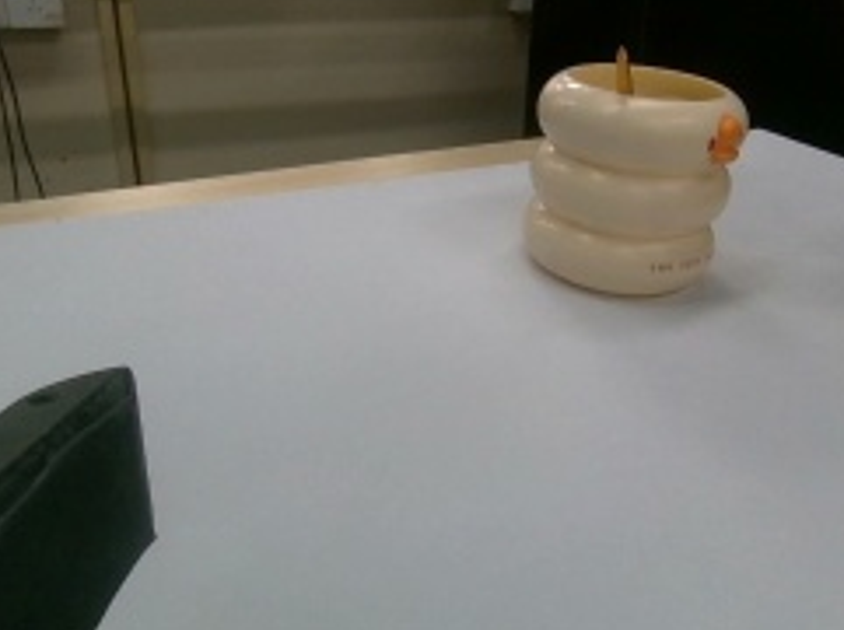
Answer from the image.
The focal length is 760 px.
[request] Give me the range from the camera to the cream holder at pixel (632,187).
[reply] I'd estimate 35.7 cm.
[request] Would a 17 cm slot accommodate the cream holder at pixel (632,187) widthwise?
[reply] Yes
